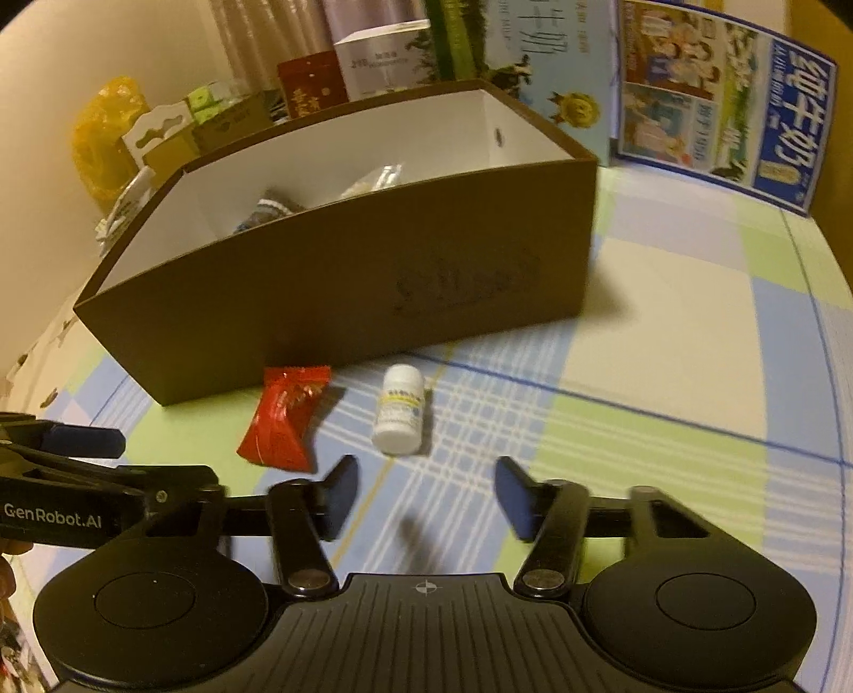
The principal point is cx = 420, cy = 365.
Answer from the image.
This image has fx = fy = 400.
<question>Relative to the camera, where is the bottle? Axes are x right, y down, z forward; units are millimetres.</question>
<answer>(-14, 23, 214)</answer>
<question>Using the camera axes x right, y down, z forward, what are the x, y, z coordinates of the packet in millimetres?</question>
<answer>(-82, 28, 221)</answer>
